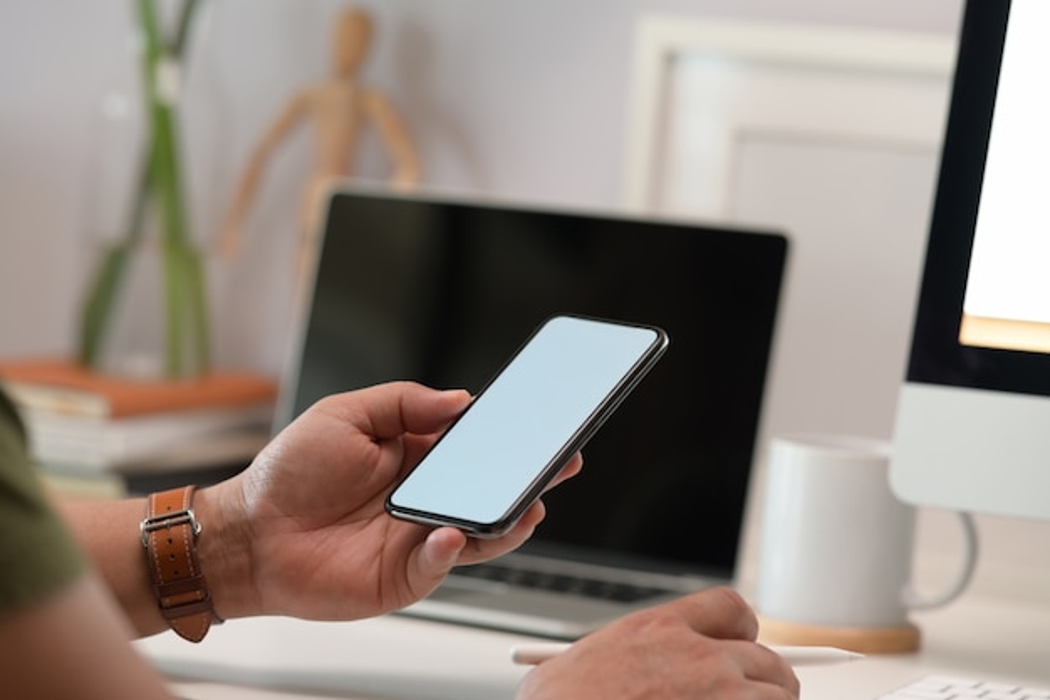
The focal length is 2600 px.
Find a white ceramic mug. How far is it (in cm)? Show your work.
Position in the image: (841, 538)
Edges: (780, 438), (894, 626)
Size in pixels = sqrt((894 - 780)^2 + (626 - 438)^2) = 220 px
True size: about 12.3 cm
Distance = focal length * true size / size in pixels = 2600 * 12.3 / 220 = 145.4 cm
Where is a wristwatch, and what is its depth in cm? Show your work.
Position in the image: (176, 563)
Edges: (163, 492), (193, 640)
Size in pixels = sqrt((193 - 163)^2 + (640 - 492)^2) = 151 px
True size: about 7.6 cm
Distance = focal length * true size / size in pixels = 2600 * 7.6 / 151 = 130.9 cm
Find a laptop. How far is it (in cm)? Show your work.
Position in the image: (490, 306)
Edges: (334, 195), (742, 527)
Size in pixels = sqrt((742 - 334)^2 + (527 - 195)^2) = 526 px
True size: about 32.2 cm
Distance = focal length * true size / size in pixels = 2600 * 32.2 / 526 = 159.2 cm
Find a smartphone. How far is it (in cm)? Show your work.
Position in the image: (527, 423)
Edges: (413, 521), (654, 326)
Size in pixels = sqrt((654 - 413)^2 + (521 - 326)^2) = 310 px
True size: about 15.3 cm
Distance = focal length * true size / size in pixels = 2600 * 15.3 / 310 = 128.3 cm
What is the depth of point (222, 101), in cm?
191.0
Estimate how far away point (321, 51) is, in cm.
190.0
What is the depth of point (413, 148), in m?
1.861
